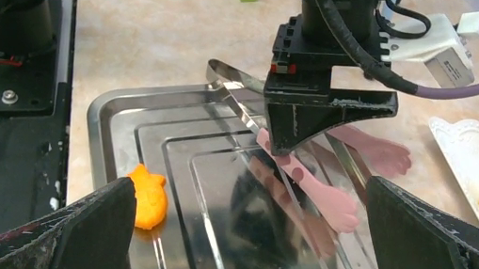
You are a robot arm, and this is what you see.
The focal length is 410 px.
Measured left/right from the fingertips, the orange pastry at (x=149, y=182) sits 9.0 cm to the left.
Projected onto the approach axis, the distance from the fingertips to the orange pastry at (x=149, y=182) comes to 10.7 cm.
